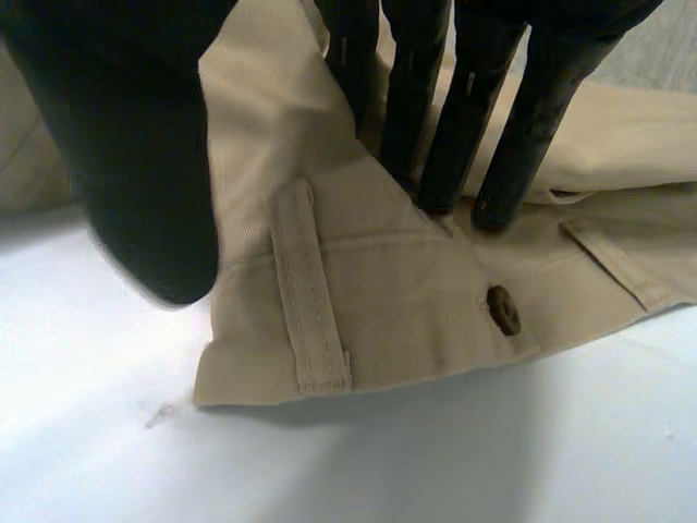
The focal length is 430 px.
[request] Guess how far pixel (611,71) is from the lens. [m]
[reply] 0.582
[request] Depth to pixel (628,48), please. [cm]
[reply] 56.0
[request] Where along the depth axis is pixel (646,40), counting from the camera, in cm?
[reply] 54.7
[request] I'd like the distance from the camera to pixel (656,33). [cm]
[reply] 53.8
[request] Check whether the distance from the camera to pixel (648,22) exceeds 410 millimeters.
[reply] yep
